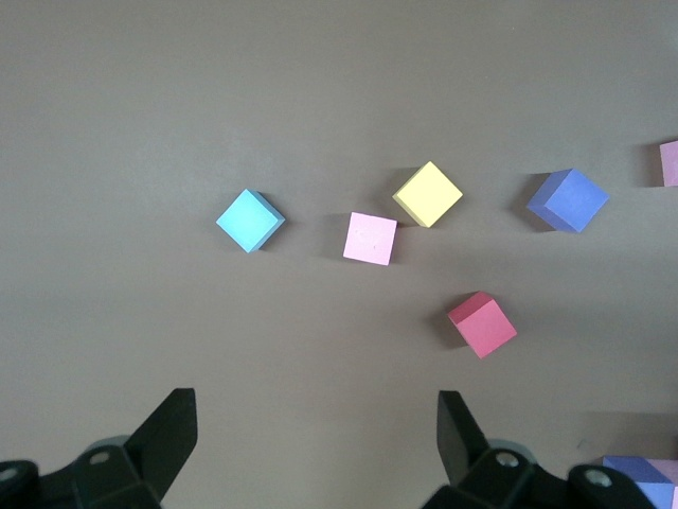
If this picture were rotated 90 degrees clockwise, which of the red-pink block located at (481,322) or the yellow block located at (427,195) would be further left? the red-pink block
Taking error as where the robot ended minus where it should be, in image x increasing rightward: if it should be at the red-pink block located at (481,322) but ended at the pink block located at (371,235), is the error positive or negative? negative
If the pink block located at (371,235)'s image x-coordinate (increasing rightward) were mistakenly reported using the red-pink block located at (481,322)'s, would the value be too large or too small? too large
